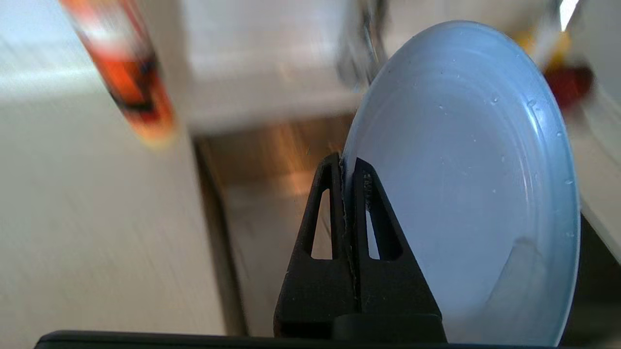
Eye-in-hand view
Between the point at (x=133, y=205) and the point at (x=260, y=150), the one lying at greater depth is the point at (x=260, y=150).
